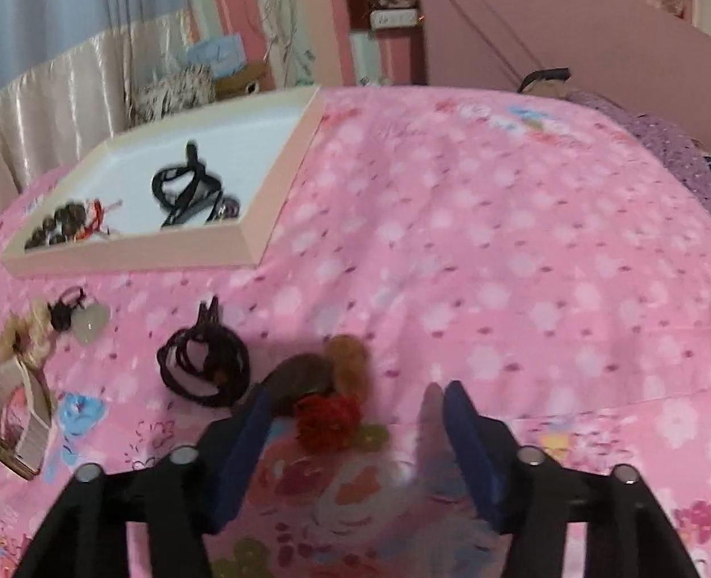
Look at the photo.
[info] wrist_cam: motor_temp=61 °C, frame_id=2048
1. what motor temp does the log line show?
61 °c
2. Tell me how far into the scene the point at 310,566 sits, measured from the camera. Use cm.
roughly 9.1 cm
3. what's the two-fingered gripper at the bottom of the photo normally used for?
it's used for grasping and picking up objects.
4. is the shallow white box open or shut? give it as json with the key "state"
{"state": "open"}
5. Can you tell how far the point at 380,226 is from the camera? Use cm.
roughly 20.5 cm
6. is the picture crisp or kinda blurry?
it's kinda blurry and soft, with fine details smeared.
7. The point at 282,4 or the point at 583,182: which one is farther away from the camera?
the point at 282,4
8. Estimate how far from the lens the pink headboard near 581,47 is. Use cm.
roughly 74.2 cm
